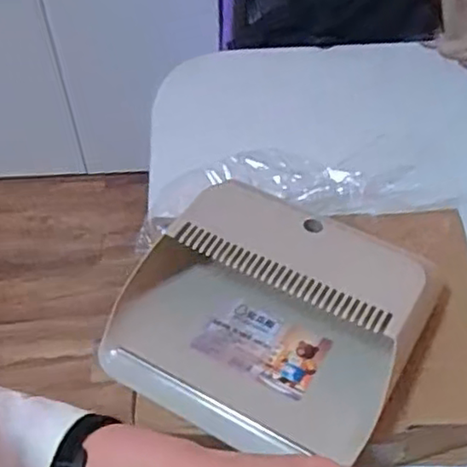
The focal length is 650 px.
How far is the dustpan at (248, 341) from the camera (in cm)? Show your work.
Edges: (135, 266), (393, 393)
Physical size ~ 27.7 cm
Size in the image = sqrt((393 - 135)**2 + (393 - 266)**2) = 288 px
Depth = focal length * physical size / size in the image = 650 * 27.7 / 288 = 62.5 cm
